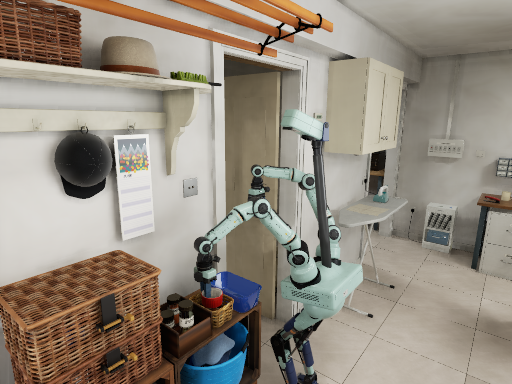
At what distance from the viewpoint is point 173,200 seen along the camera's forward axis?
1512 millimetres

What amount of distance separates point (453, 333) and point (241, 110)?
242.6 cm

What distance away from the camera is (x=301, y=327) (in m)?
1.700

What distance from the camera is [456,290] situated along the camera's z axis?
10.473ft

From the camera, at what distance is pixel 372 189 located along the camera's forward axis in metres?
5.408

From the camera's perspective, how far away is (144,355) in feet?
3.450

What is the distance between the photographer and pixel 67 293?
3.008ft

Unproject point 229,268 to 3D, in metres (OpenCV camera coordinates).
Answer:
(-0.239, 0.690, 2.906)

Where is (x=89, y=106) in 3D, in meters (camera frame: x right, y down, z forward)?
(-0.598, -0.307, 1.156)

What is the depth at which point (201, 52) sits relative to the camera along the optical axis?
4.972ft

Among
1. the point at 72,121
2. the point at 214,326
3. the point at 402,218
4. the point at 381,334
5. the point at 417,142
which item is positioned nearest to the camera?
the point at 72,121

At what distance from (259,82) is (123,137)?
1.379m

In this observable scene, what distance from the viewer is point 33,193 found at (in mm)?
1058

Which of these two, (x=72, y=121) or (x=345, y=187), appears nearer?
(x=72, y=121)

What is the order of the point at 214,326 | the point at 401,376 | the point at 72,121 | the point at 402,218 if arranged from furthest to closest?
1. the point at 402,218
2. the point at 401,376
3. the point at 214,326
4. the point at 72,121

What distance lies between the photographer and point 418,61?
13.048 ft

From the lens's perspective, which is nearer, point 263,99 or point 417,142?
point 263,99

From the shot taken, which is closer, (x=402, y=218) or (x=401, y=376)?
(x=401, y=376)

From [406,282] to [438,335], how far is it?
85.0 cm

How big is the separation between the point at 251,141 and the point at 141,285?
65.93 inches

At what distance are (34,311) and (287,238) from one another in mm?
990

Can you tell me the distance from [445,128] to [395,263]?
1843mm

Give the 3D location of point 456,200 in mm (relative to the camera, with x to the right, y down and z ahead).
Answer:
(2583, 110, 4149)
